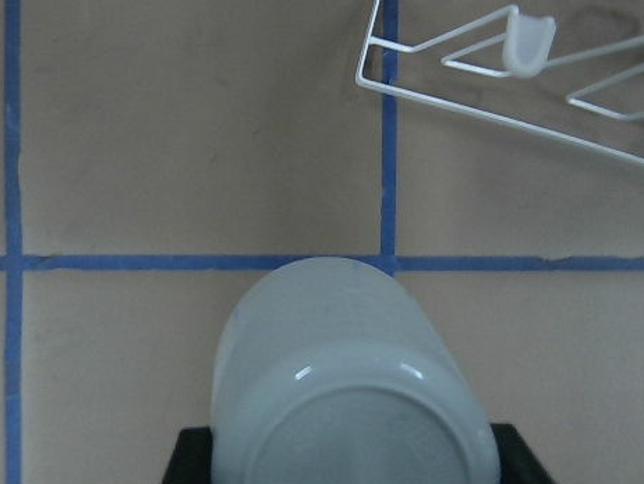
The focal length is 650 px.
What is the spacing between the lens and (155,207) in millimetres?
407

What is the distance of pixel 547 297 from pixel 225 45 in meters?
0.269

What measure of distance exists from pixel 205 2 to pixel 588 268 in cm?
30.7

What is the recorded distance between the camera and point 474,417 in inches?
5.33

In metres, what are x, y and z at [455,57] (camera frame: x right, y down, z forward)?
(0.086, -0.120, 0.421)

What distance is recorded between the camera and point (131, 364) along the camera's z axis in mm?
413

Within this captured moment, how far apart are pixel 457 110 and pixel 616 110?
10.9 cm

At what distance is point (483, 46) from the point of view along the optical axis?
0.423 metres

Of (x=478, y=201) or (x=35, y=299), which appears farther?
(x=478, y=201)

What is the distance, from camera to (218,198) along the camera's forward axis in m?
0.411

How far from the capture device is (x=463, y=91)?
424mm

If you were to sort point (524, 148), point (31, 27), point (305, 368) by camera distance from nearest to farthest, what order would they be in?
1. point (305, 368)
2. point (31, 27)
3. point (524, 148)

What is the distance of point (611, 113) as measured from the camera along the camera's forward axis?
0.435 metres

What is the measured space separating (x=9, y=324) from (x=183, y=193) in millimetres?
137

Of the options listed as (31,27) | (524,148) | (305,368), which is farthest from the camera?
(524,148)

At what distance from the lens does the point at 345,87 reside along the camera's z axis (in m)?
0.415

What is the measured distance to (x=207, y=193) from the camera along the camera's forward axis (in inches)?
16.15

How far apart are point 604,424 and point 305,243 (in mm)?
241

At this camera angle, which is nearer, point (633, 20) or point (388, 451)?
point (388, 451)

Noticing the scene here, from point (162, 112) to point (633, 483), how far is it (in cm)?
40.6

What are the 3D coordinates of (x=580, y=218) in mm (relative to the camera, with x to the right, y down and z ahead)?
(173, -16, 441)

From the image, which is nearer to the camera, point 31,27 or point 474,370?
point 31,27

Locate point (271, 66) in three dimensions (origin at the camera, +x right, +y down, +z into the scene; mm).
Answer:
(-32, -112, 408)
